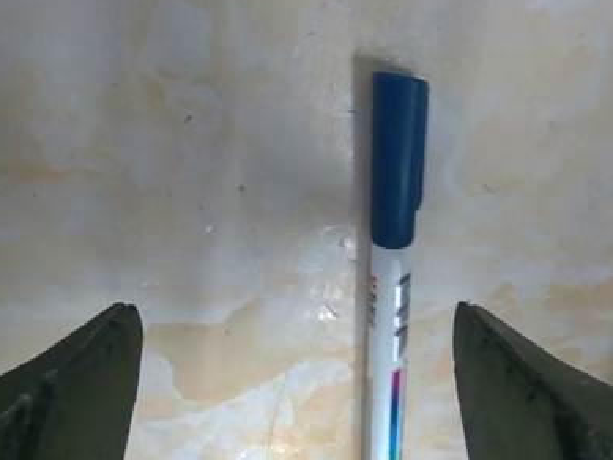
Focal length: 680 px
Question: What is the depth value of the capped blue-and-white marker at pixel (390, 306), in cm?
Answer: 17.5

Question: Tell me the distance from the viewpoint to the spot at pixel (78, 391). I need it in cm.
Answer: 10.6

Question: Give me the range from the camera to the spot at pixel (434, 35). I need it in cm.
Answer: 15.5

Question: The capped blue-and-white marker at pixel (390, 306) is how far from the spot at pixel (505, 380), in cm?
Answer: 6.3

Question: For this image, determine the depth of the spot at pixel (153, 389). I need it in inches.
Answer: 6.8

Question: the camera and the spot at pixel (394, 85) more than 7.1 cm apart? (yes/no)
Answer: Yes.

